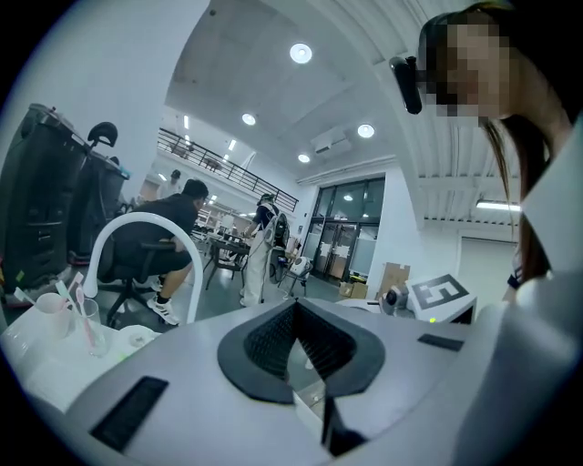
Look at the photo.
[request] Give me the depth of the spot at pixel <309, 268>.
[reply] It's roughly 272 centimeters from the lens.
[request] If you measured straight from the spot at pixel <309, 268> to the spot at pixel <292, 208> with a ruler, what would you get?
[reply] That's roughly 487 centimeters.
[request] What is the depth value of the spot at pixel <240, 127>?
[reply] Somewhere near 482 centimeters.
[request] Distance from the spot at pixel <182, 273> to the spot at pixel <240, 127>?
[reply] About 636 centimeters, straight-line.
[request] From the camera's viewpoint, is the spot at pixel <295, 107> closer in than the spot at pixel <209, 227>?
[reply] yes
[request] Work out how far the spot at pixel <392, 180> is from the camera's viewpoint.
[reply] 391 centimeters, roughly.
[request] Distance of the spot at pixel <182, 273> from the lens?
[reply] The camera is 77 centimeters from the spot at pixel <182, 273>.
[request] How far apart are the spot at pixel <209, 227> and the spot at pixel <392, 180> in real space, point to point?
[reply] roughly 698 centimeters
